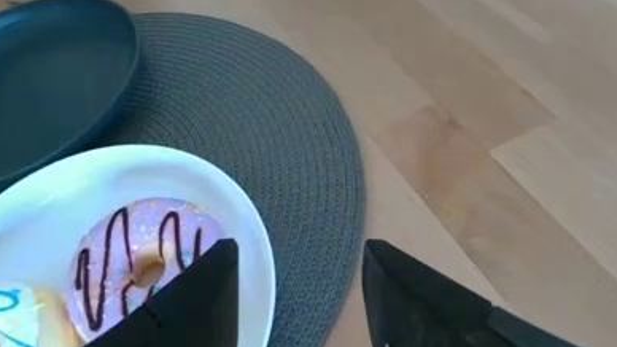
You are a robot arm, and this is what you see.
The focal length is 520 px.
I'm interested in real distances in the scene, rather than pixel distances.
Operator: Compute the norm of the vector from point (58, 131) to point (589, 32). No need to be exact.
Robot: Approximately 0.36m.
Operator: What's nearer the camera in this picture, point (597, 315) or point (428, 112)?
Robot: Point (597, 315).
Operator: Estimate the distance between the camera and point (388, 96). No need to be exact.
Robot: Approximately 0.34m.
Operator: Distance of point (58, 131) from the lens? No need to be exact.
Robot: Approximately 0.34m.
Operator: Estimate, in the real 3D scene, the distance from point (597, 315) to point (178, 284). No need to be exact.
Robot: Approximately 0.22m.
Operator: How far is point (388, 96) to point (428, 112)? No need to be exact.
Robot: Approximately 0.03m.
